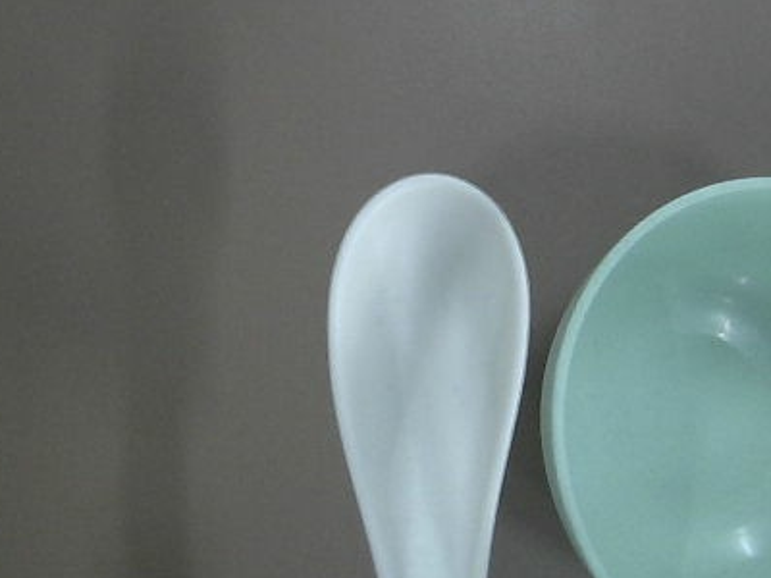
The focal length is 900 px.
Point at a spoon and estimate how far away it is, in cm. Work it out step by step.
Location: (430, 368)
Edge pixels: (336, 415), (517, 415)
Size in pixels = 517 − 336 = 181 px
True size ≈ 3.5 cm
Depth = focal length × true size / size in pixels = 900 × 3.5 / 181 = 17.4 cm
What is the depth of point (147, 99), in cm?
28.2
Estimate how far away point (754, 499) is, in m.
0.278
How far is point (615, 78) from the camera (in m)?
0.306
